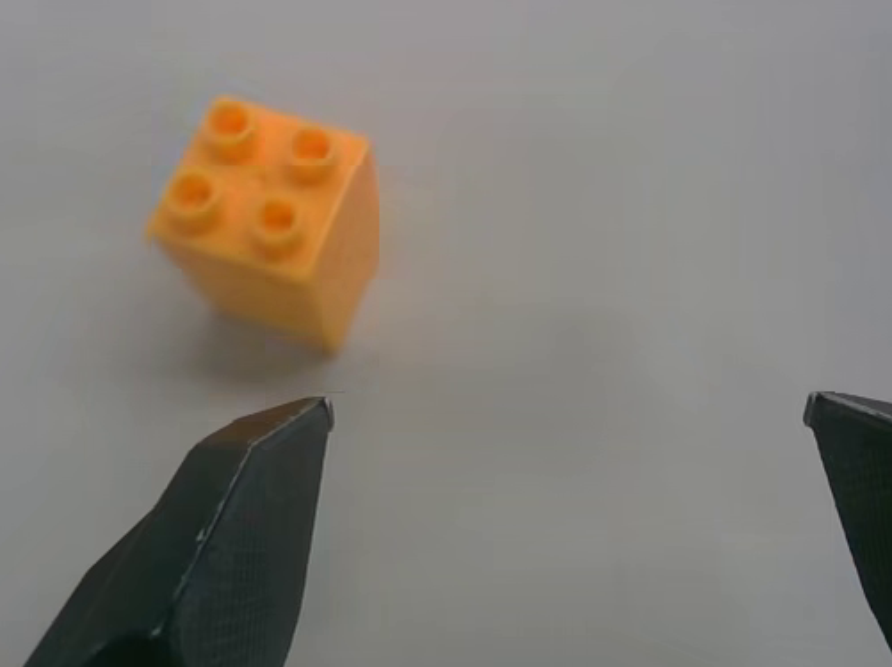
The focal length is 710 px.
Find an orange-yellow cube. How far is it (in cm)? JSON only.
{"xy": [266, 214], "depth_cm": 12.4}
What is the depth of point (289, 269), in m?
0.123
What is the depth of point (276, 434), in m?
0.079
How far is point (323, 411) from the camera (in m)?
0.097
